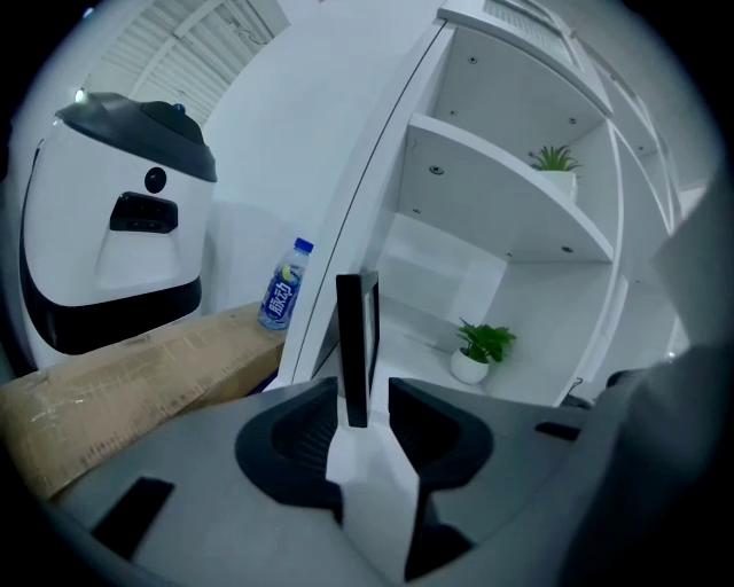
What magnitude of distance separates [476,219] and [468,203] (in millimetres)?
42

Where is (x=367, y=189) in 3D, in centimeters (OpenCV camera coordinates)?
(0.1, -7.2, 10.9)

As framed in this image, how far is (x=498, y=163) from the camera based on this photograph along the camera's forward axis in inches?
3.72

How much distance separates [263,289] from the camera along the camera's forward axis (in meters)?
0.522

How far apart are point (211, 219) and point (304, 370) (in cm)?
76.5

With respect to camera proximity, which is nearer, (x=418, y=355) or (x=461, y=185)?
(x=461, y=185)

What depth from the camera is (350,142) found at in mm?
408

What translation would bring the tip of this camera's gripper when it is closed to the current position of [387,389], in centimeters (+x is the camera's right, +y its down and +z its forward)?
(1.6, 5.4, 6.8)

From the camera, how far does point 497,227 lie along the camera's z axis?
195 mm

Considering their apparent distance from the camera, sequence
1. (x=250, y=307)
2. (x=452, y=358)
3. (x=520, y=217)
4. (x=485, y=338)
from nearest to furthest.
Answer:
(x=520, y=217), (x=485, y=338), (x=452, y=358), (x=250, y=307)

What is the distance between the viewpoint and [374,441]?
0.113 meters

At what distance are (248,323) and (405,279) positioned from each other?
0.374m

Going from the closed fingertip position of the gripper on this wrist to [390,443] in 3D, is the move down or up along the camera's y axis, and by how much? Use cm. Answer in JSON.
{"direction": "down", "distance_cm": 7.0}

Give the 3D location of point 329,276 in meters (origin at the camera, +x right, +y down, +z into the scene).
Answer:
(-0.026, -0.012, 0.123)

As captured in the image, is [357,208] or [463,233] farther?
[463,233]

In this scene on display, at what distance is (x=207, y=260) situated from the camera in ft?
1.793

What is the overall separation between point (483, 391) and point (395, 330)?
19.5 cm

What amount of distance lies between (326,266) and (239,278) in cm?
58.6

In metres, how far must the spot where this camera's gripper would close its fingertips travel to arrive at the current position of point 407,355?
0.172

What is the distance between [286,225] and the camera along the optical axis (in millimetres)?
477

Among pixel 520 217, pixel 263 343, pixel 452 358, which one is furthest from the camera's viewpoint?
pixel 263 343

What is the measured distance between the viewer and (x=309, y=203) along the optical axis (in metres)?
0.456

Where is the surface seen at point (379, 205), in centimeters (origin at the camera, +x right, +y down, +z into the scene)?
(1.1, -7.1, 13.0)

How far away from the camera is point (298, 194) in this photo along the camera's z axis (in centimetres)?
45.7

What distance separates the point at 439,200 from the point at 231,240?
0.664 m

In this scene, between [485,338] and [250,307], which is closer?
[485,338]

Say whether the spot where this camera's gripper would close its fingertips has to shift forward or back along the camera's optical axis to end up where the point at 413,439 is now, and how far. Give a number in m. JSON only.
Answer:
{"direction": "back", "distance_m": 0.040}
